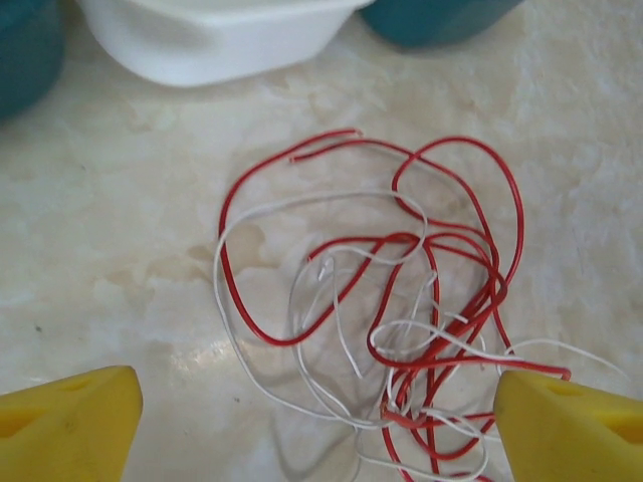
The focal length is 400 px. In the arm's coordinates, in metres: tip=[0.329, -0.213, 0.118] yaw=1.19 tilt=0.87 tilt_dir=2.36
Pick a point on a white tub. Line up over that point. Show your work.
White tub: at (175, 42)
Where the gripper would land: (224, 382)
Offset right in the image ≈ -0.043 m
Offset up in the image ≈ 0.136 m
Image right, in the arm's axes = (cos(yaw), sin(yaw)) = (cos(1.19), sin(1.19)) = (0.372, 0.928)
Image up, in the arm's axes = (-sin(yaw), cos(yaw)) = (-0.928, 0.372)
Move = offset right × image right + offset up × image up = -0.043 × (0.372, 0.928) + 0.136 × (-0.928, 0.372) = (-0.142, 0.011) m
Goal = tip + move = (0.329, -0.213) + (-0.142, 0.011) = (0.187, -0.202) m
Length of the move = √((-0.142)² + 0.011²) = 0.142 m
Lined up to begin with (within 0.02 m)? 0.142 ≥ 0.02, so no
